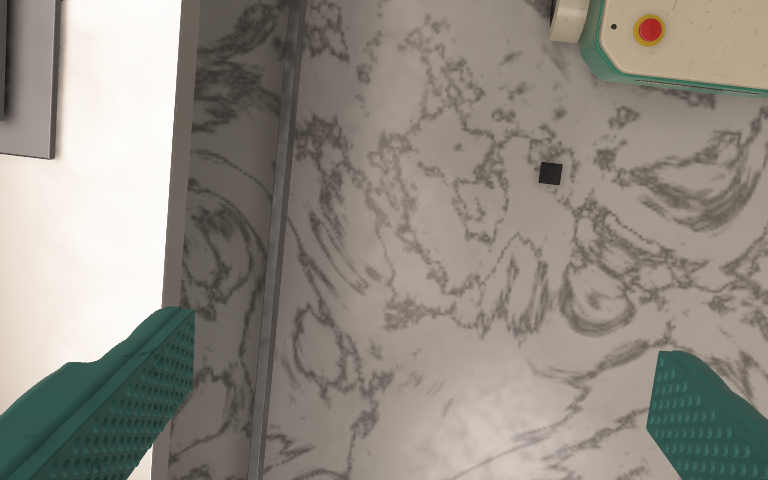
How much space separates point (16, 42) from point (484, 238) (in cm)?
98.8

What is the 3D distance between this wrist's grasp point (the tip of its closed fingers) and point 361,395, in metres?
1.285

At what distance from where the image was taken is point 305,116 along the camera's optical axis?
4.526 ft

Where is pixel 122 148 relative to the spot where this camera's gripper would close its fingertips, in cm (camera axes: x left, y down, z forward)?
(20.8, -10.5, 34.2)

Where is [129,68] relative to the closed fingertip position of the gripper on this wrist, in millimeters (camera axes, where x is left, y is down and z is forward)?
(199, -163, 332)

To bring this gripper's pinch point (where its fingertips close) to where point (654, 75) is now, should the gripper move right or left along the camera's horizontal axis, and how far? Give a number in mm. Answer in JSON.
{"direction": "right", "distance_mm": 406}

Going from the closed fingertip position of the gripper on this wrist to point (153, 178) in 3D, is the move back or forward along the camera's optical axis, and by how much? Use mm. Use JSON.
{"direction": "forward", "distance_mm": 344}

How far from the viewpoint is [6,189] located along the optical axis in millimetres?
557

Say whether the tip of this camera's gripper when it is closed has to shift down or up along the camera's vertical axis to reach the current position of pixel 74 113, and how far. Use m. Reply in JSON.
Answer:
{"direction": "up", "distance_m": 0.131}

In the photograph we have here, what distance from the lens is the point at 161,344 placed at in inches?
6.89

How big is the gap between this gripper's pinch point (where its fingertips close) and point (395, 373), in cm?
126.3

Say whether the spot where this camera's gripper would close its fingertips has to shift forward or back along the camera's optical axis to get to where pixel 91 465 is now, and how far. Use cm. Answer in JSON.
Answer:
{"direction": "back", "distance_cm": 6.9}

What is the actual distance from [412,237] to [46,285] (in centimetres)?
89.4

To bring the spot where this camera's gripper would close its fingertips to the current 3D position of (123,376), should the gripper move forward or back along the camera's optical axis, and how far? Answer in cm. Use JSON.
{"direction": "back", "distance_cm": 5.0}

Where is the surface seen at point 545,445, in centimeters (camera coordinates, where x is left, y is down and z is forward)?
(-32.2, 41.0, 144.9)

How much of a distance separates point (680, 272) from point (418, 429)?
59.4cm

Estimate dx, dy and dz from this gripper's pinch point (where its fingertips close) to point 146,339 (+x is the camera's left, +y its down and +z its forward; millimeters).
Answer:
(68, -12, -29)

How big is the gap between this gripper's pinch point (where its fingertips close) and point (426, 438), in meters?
1.312

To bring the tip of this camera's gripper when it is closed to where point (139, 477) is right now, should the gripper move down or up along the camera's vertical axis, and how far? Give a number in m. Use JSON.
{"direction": "down", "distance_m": 0.156}

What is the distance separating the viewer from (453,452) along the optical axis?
1.464m
